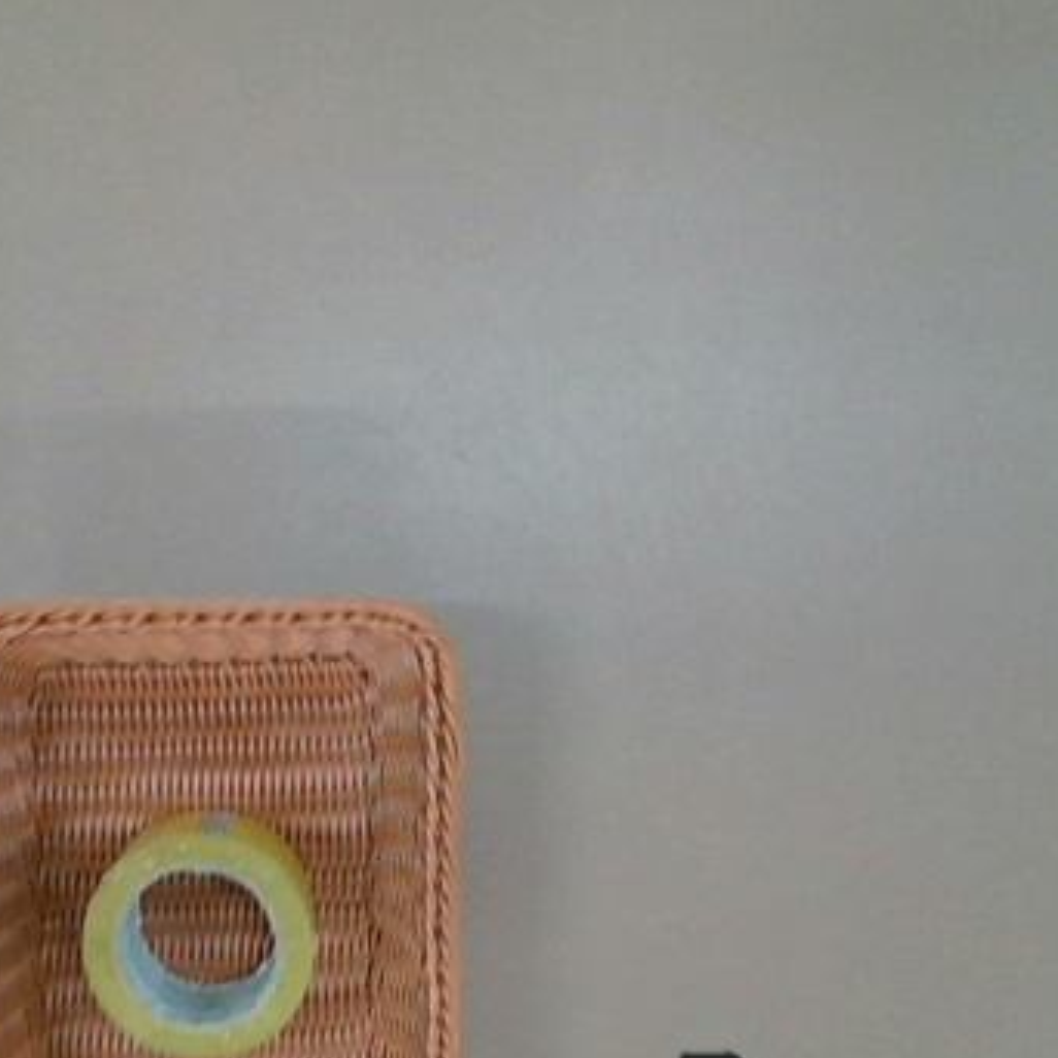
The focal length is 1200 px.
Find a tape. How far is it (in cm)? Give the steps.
Pixel: (174, 1016)
Endpoints: (197, 815), (197, 1056)
Apparent span = 1056 - 815 = 241 px
True span ~ 11.6 cm
Distance = focal length * true span / apparent span = 1200 * 11.6 / 241 = 57.8 cm
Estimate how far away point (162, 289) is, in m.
0.583
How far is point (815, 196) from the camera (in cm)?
59.3
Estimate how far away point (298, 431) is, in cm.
59.2
